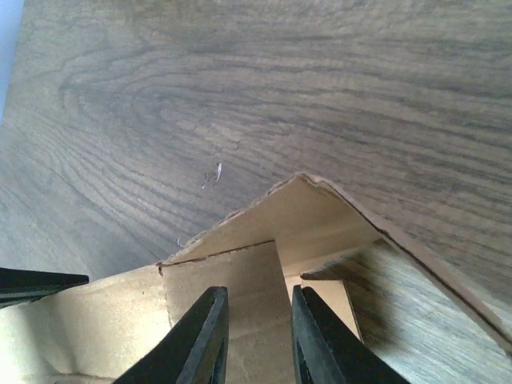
the paper box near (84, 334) forward distance from tips along the gripper's pointing direction: 16 mm.
lateral move to align with the paper box: Left by 70 mm.
Tool tip up/down in camera frame to the paper box: Down.
